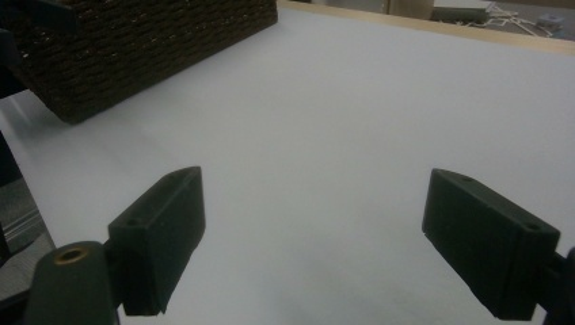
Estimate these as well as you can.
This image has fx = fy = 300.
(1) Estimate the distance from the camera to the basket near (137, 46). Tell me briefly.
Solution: That's 375 mm.
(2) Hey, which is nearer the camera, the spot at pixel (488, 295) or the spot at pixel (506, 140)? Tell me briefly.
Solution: Pretty sure it's the spot at pixel (488, 295).
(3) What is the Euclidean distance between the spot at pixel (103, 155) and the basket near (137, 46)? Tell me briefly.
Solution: I'd say 155 mm.
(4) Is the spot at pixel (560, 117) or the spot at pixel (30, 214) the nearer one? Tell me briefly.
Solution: That's the spot at pixel (560, 117).
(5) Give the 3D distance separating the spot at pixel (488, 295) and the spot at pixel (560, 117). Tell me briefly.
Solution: 279 mm or so.
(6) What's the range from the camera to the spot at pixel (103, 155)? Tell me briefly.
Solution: 310 mm from the camera.
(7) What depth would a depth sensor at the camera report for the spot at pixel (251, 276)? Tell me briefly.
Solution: The camera is 192 mm from the spot at pixel (251, 276).
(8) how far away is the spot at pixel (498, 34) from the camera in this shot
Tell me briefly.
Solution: Roughly 432 mm.
